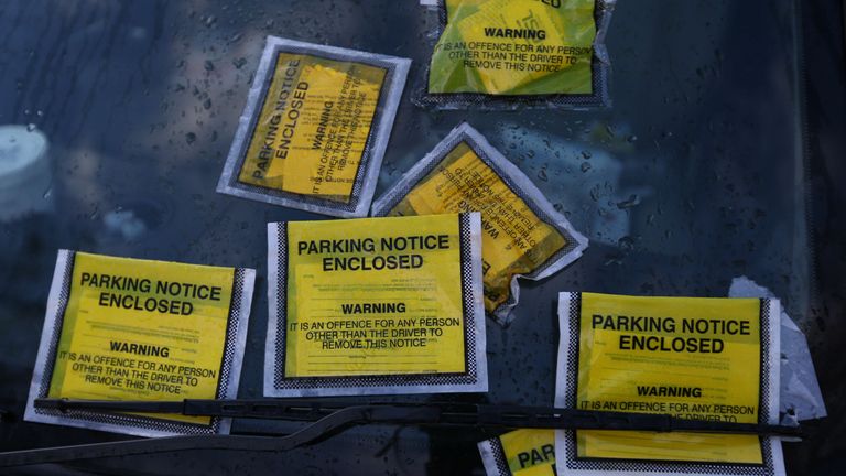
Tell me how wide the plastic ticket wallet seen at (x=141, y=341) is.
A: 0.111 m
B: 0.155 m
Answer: B
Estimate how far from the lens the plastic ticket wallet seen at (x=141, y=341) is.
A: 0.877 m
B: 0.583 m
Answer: A
